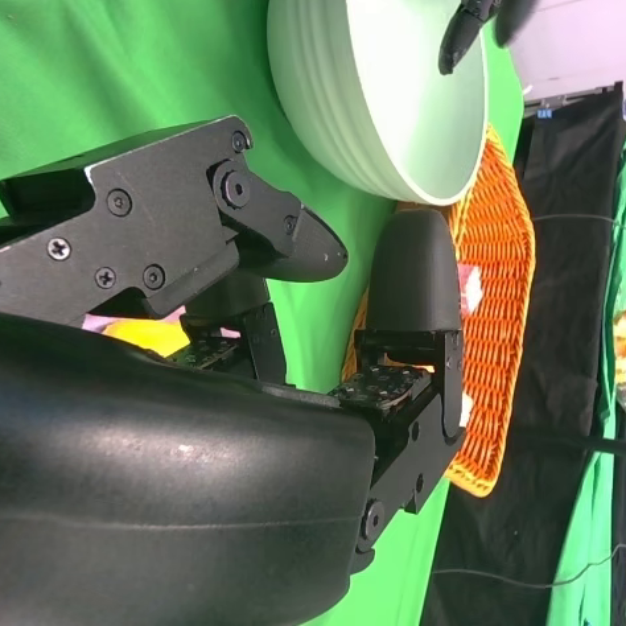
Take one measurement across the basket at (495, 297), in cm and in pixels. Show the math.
Real size ≈ 31.2 cm
Opposite edges: (490, 126), (490, 493)
Size in pixels = 493 - 126 = 367 px
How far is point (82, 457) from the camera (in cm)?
6.1
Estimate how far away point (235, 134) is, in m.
0.116
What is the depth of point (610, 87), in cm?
121.2
